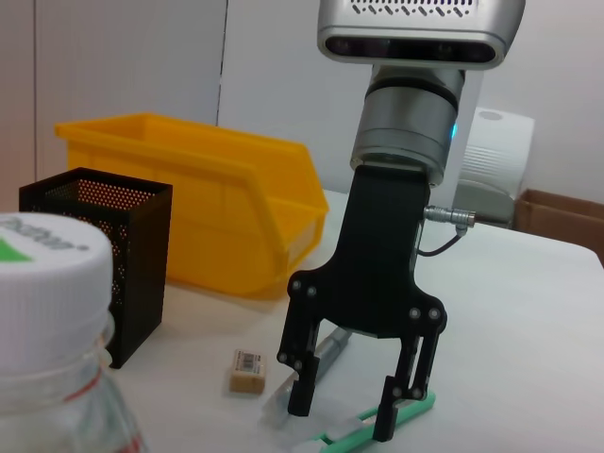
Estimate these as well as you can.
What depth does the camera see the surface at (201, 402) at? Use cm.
Relative to the camera, the surface at (201, 402) sits at a depth of 35.8 centimetres.

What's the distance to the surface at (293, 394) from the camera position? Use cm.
Measured from the camera, the surface at (293, 394) is 32.6 centimetres away.

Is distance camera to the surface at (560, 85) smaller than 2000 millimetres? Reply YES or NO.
NO

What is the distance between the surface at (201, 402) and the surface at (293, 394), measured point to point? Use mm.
The actual distance between the surface at (201, 402) and the surface at (293, 394) is close to 68 millimetres.

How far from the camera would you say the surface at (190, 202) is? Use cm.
The estimated depth of the surface at (190, 202) from the camera is 48.1 centimetres.

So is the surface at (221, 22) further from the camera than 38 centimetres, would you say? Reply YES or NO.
YES

